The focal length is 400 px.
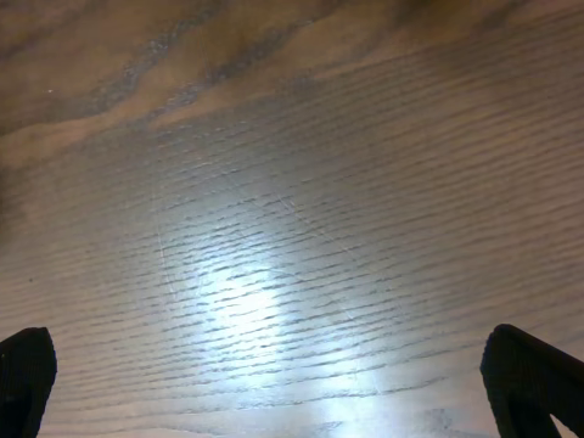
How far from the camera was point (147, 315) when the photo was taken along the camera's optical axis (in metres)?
0.210

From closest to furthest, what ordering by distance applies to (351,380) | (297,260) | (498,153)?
1. (498,153)
2. (297,260)
3. (351,380)

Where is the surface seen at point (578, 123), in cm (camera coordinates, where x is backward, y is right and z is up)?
(-16.6, 11.7, 3.9)

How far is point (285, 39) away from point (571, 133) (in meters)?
0.124

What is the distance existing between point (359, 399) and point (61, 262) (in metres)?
0.177

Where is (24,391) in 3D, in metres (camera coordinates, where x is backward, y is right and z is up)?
(-0.080, -0.057, -0.036)

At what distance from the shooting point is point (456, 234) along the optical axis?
0.185 m

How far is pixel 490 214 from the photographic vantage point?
0.593ft

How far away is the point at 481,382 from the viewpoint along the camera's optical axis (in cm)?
21.0

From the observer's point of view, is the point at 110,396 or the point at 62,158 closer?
the point at 62,158

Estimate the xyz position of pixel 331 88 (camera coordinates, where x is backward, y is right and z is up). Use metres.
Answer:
(-0.167, 0.016, 0.055)

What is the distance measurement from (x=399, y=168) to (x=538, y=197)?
6.2 cm

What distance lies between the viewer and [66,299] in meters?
0.210

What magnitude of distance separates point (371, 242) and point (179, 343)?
0.118 metres

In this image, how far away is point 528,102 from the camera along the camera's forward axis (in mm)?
165

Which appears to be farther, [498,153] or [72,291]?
[72,291]

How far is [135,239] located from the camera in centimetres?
19.5

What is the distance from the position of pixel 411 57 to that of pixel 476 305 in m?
0.120

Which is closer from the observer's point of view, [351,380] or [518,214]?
[518,214]

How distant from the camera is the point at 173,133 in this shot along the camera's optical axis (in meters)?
0.177

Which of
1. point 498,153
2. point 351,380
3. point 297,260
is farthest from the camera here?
point 351,380

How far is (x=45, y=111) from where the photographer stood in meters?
0.177
